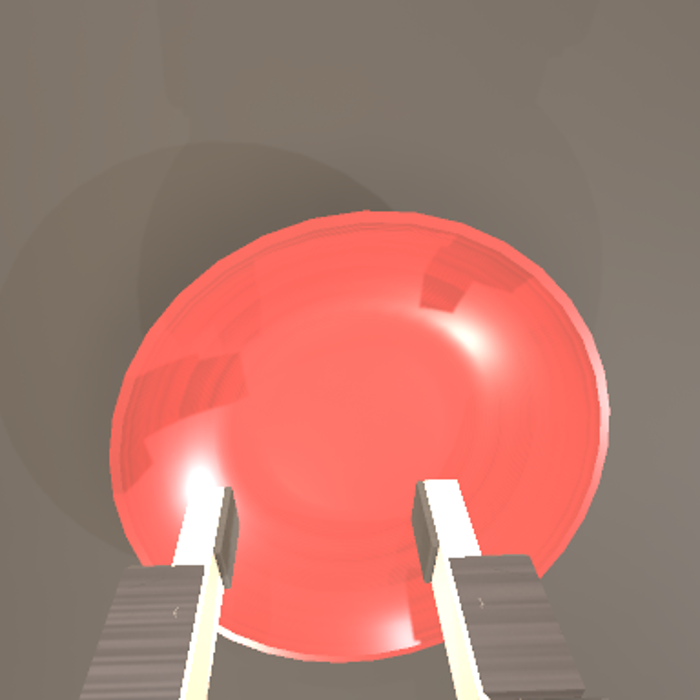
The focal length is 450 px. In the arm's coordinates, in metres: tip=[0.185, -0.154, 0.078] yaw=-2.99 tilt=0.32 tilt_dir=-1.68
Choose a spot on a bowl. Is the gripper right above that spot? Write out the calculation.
Bowl: at (356, 414)
Where the gripper would land: (312, 433)
Offset right in the image ≈ 0.017 m
Offset up in the image ≈ 0.006 m
Image right, in the arm's axes = (cos(yaw), sin(yaw)) = (cos(-2.99), sin(-2.99)) = (-0.989, -0.151)
Image up, in the arm's axes = (-sin(yaw), cos(yaw)) = (0.151, -0.989)
Move = offset right × image right + offset up × image up = 0.017 × (-0.989, -0.151) + 0.006 × (0.151, -0.989) = (-0.016, -0.009) m
New position = tip + move = (0.185, -0.154) + (-0.016, -0.009) = (0.169, -0.163) m
Length of the move = √((-0.016)² + (-0.009)²) = 0.018 m
Lined up (within 0.02 m)? 0.018 < 0.02, so yes
